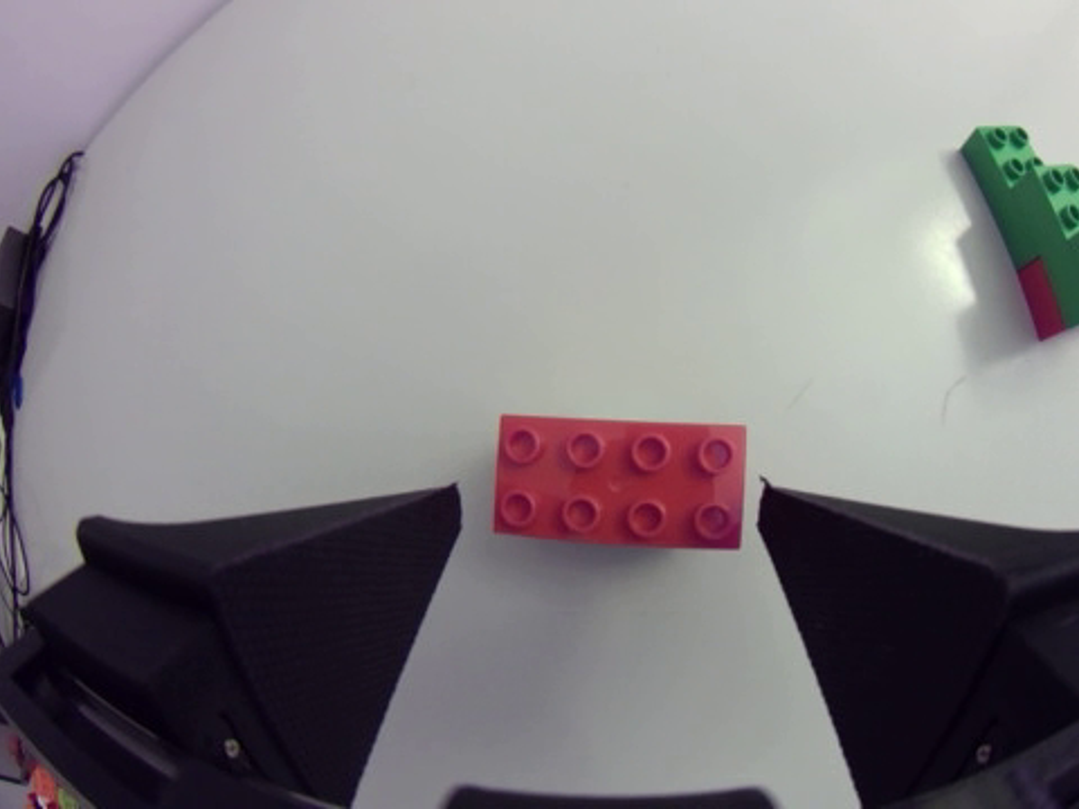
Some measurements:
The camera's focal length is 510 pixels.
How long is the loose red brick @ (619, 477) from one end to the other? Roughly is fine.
6 centimetres
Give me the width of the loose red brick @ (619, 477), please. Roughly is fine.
3 centimetres
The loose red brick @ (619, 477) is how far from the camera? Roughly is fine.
12 centimetres
